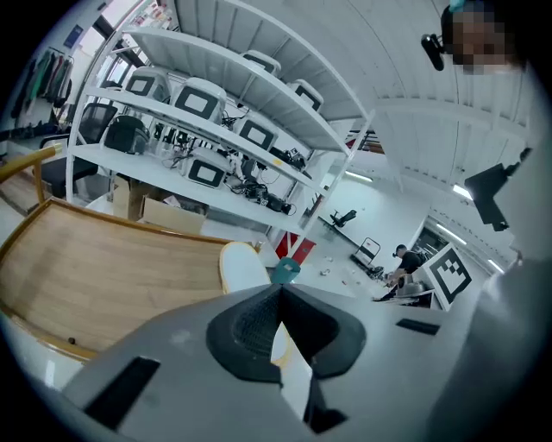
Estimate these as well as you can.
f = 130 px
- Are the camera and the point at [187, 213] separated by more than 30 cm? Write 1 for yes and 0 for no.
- 1
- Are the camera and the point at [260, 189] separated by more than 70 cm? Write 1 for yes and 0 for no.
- 1
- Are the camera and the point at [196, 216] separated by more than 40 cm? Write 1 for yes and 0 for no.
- 1
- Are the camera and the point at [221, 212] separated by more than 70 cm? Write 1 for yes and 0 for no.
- 1
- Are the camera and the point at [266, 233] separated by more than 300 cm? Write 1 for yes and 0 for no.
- 0
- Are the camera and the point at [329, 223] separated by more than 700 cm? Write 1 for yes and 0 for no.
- 0
